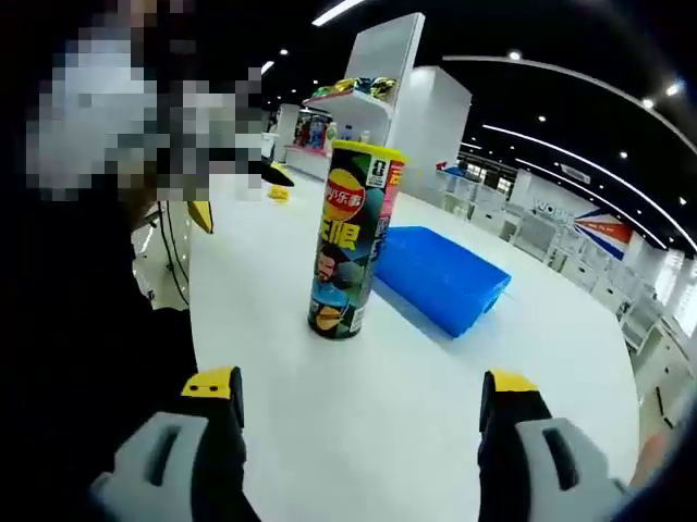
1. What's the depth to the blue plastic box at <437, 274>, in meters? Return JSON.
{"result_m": 0.306}
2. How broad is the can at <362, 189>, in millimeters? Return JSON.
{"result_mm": 60}
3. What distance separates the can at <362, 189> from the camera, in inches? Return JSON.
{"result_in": 7.1}
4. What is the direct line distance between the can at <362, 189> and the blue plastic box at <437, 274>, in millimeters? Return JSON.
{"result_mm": 180}
